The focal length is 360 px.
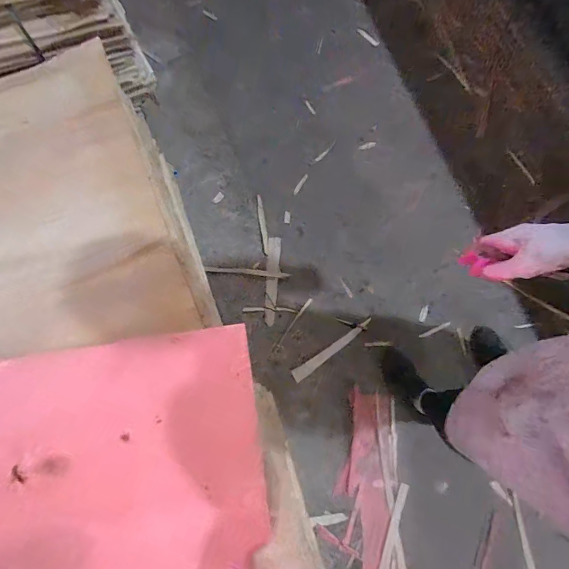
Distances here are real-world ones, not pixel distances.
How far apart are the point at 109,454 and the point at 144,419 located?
0.087 metres

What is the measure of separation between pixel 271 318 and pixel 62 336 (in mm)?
722

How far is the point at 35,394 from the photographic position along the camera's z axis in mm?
686

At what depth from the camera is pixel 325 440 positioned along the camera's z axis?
124.6 cm

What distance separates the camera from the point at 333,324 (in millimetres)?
1339

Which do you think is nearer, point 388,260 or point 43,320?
point 43,320

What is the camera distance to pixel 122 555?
2.034 ft

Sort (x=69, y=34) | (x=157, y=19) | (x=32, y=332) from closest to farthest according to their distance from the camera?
1. (x=32, y=332)
2. (x=69, y=34)
3. (x=157, y=19)

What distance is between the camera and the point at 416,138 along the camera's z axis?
61.81 inches

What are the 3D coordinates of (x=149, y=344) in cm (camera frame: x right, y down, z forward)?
(-26.6, 11.8, 70.8)

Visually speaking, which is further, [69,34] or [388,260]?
[388,260]

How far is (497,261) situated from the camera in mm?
520

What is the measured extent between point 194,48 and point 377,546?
90.37 inches

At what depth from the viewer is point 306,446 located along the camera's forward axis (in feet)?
4.059

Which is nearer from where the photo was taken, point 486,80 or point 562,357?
point 562,357

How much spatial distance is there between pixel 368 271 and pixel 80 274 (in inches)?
38.13

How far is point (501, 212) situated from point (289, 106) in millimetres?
1011

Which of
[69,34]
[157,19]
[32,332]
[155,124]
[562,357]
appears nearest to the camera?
[562,357]

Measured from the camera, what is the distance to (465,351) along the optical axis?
1266mm

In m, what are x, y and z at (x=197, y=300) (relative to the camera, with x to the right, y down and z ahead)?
(-0.188, 0.035, 0.779)

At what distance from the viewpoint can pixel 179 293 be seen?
761 mm

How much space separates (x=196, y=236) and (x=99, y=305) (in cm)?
67.9

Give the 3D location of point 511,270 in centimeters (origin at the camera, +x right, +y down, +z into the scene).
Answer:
(31.3, -1.9, 49.7)
